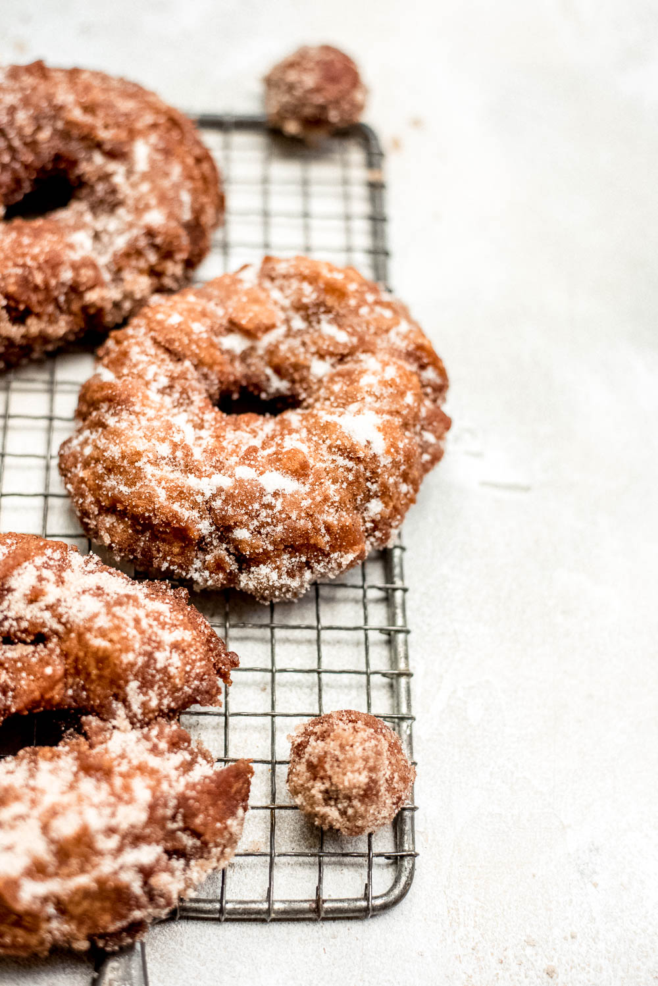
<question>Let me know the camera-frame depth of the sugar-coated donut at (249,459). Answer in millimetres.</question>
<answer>313</answer>
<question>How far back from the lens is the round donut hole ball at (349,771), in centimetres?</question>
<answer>29.1</answer>
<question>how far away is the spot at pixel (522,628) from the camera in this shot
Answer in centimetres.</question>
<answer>34.3</answer>
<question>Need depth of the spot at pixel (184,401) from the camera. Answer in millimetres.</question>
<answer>323</answer>
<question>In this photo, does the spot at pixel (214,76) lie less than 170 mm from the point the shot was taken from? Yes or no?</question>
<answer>no</answer>
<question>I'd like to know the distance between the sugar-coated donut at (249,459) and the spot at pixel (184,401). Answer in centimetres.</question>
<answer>2.4</answer>
